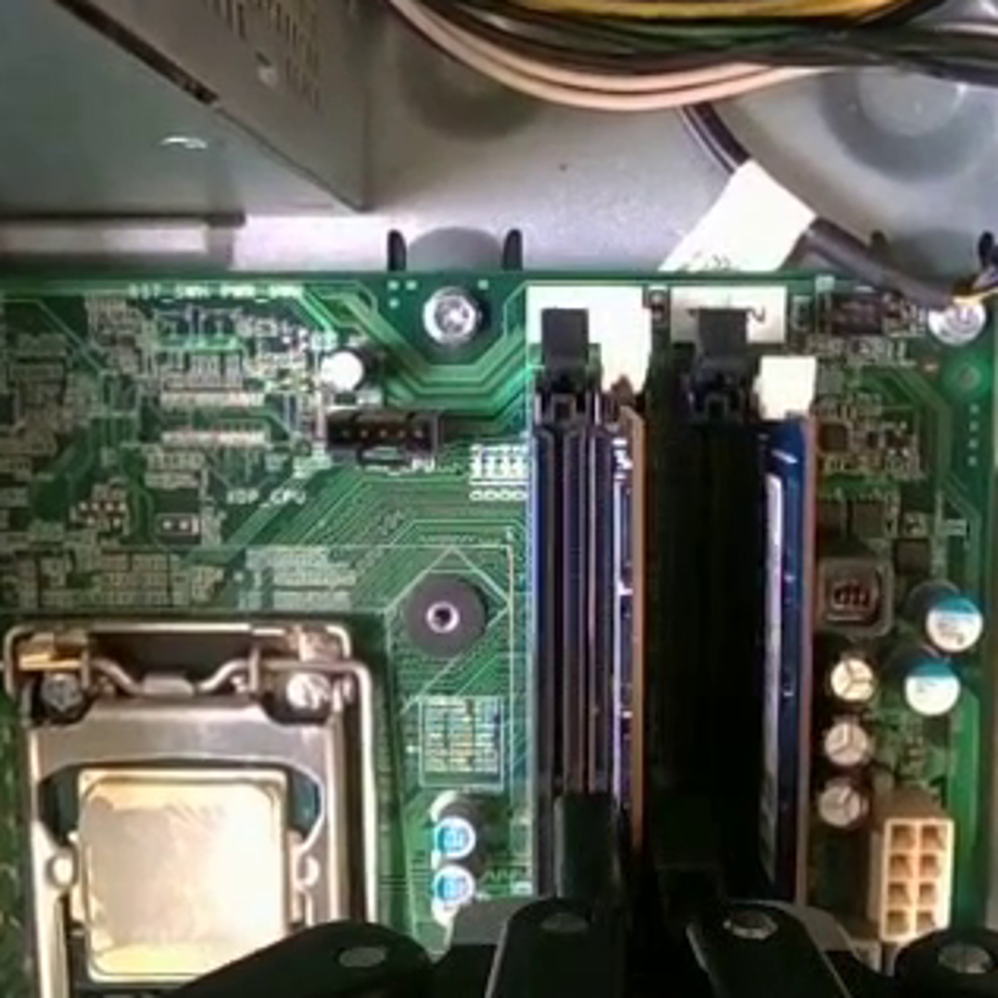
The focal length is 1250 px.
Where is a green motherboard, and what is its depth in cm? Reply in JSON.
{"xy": [17, 646], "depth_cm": 17.7}
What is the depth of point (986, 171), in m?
0.186
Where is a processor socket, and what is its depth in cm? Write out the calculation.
Position in the image: (193, 750)
Edges: (30, 834), (371, 798)
Size in pixels = √((371 - 30)² + (834 - 798)²) = 343 px
Actual size ≈ 5.0 cm
Depth = focal length × actual size / size in pixels = 1250 × 5.0 / 343 = 18.2 cm
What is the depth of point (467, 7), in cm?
16.4
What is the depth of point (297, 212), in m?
0.179
